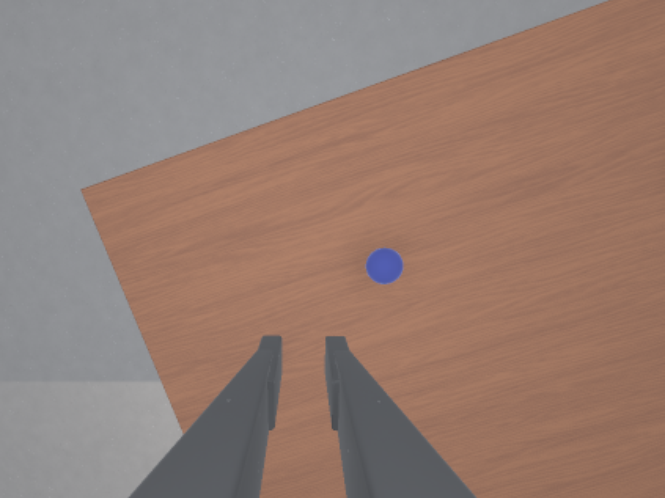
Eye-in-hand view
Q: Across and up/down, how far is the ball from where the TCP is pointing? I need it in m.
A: Roughly 0.089 m right and 0.007 m up.
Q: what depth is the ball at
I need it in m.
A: Somewhere near 0.360 m.
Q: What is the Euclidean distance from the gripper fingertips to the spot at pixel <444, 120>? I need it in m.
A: 0.352 m away.
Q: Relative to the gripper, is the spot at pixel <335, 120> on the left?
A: Nope.
